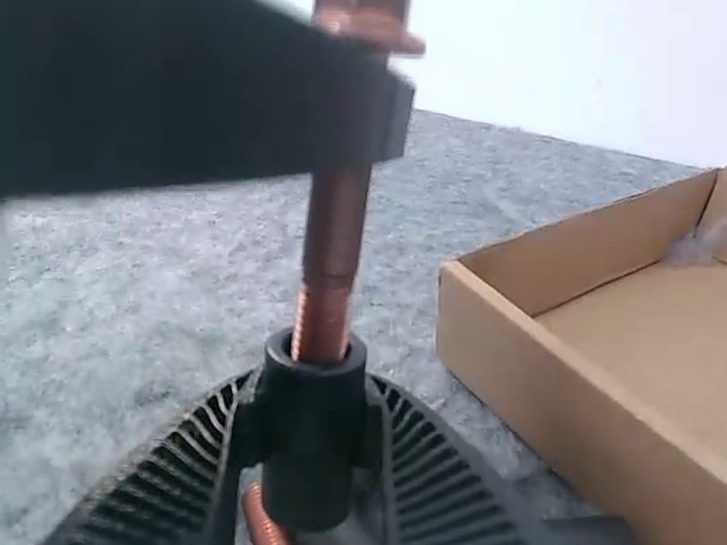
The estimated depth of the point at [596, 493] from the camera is 16.9 cm.
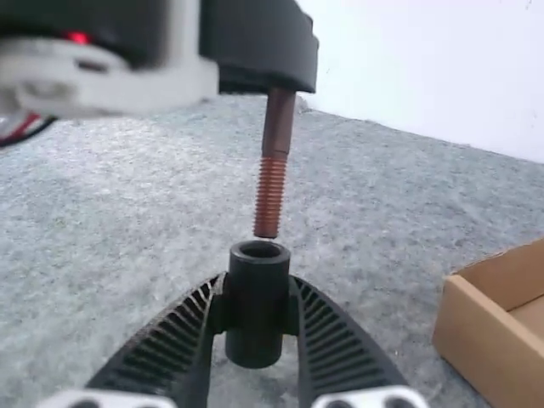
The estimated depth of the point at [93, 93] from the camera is 5.5 cm.
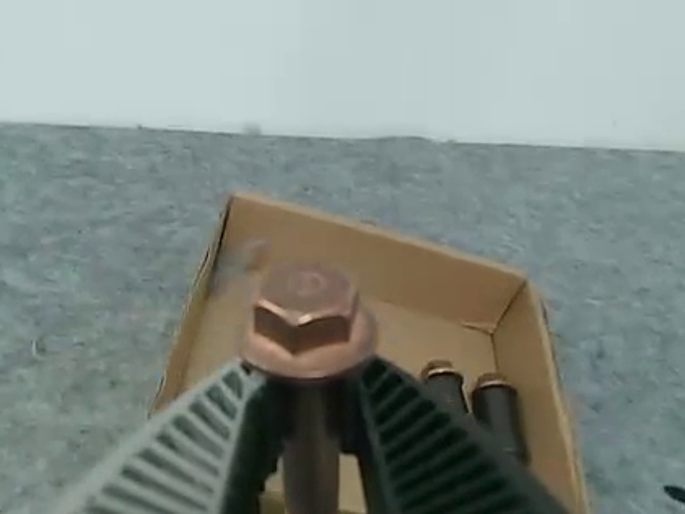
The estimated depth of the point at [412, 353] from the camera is 36.7 cm.
